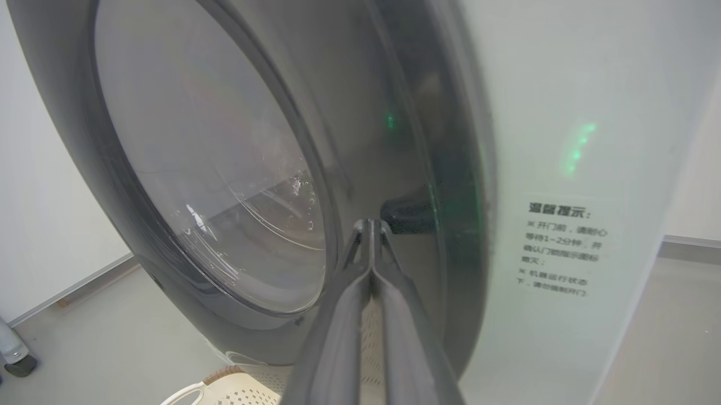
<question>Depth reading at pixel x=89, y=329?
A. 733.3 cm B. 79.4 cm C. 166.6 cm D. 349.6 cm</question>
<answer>B</answer>
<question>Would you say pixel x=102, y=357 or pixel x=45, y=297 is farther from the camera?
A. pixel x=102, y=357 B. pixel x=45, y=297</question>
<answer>B</answer>
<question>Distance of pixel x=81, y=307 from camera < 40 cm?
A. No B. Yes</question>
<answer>A</answer>
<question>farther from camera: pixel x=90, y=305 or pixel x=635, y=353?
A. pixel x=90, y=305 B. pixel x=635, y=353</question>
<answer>A</answer>
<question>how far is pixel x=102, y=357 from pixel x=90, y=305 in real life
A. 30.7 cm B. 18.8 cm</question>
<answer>A</answer>
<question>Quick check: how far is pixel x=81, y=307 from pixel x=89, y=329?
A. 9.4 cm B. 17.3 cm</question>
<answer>B</answer>
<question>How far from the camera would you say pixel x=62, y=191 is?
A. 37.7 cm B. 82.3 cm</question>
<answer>B</answer>
